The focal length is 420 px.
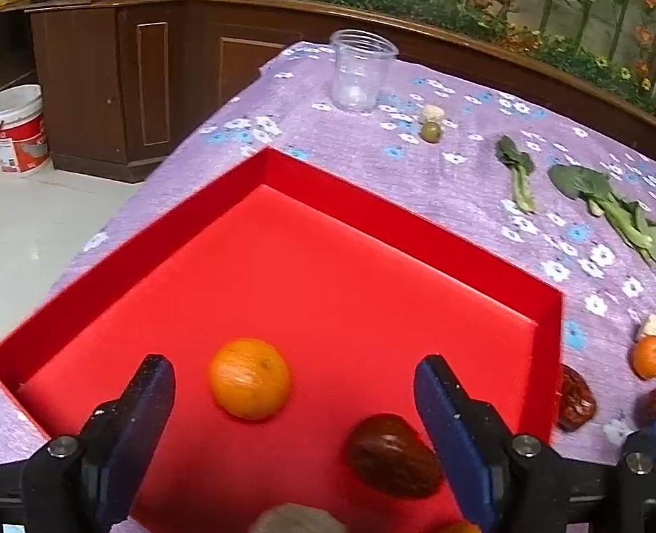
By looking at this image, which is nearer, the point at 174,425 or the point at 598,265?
the point at 174,425

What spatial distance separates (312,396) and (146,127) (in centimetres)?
148.8

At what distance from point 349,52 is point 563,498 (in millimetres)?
451

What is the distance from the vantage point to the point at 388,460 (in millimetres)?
157

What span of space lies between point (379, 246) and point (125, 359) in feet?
0.595

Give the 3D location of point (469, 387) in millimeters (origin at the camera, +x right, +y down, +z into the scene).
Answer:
(81, 69, 221)

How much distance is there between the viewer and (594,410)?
199 millimetres

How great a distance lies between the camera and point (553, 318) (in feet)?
0.801

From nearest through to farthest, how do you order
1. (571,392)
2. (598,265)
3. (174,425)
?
(174,425) < (571,392) < (598,265)

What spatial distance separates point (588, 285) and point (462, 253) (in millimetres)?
138

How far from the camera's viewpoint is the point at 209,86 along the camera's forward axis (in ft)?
4.461

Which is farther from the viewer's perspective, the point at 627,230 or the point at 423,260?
the point at 627,230

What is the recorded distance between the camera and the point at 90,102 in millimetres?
1265

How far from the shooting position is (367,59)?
1.376 ft

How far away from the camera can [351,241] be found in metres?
0.286

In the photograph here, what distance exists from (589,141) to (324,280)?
599mm

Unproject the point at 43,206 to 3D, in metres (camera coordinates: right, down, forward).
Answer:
(-1.088, -0.223, 1.316)

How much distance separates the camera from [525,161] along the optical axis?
1.502 feet

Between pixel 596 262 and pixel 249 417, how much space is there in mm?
344

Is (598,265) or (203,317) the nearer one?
(203,317)

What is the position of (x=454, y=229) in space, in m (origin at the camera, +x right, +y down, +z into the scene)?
(0.103, -0.029, 0.327)

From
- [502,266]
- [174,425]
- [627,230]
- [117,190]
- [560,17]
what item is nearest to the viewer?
[174,425]

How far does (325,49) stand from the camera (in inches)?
24.76
